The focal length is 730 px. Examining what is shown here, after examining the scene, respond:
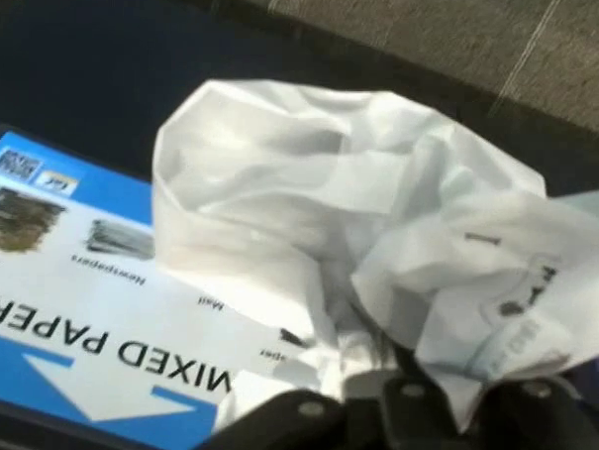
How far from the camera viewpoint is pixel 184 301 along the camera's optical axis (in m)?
0.452

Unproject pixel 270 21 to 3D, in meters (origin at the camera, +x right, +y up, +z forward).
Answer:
(-0.035, 0.249, 0.901)

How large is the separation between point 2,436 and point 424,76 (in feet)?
2.322

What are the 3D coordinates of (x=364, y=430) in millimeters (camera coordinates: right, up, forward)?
(11, -35, 122)

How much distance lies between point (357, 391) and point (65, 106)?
491mm

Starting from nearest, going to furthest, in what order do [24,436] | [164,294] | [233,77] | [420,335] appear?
[420,335], [24,436], [164,294], [233,77]

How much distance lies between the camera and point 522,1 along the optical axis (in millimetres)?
855

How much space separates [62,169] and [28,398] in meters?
0.196

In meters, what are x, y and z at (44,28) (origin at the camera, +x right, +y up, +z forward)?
(-0.227, 0.174, 0.655)

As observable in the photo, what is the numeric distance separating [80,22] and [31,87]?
5.35 inches

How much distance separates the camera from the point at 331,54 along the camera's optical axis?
916 millimetres

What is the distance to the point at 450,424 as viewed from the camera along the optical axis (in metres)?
0.117

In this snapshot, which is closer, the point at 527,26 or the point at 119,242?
the point at 119,242

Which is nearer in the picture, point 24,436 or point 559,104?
point 24,436

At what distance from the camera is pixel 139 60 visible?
0.669m

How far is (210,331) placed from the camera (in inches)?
17.32

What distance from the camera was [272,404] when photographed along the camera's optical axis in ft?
0.393

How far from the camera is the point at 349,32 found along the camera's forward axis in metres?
0.896

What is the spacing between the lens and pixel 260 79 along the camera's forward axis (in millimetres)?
721

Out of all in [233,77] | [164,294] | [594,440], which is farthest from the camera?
[233,77]

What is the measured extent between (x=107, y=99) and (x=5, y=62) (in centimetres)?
8.4

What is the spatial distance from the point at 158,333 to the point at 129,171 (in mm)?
156

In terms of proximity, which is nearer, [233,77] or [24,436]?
[24,436]
